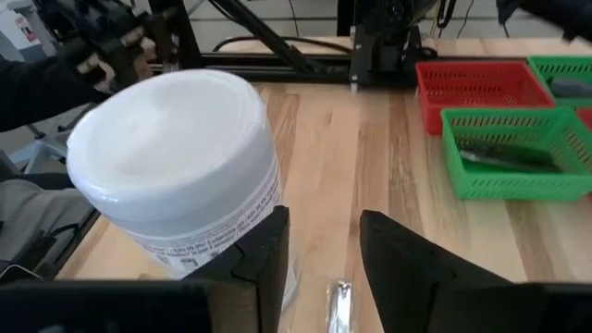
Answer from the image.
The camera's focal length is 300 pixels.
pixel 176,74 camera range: 7 in
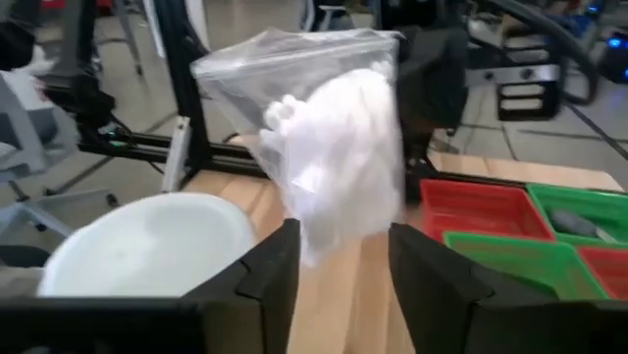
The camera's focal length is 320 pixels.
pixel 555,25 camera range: 7 in
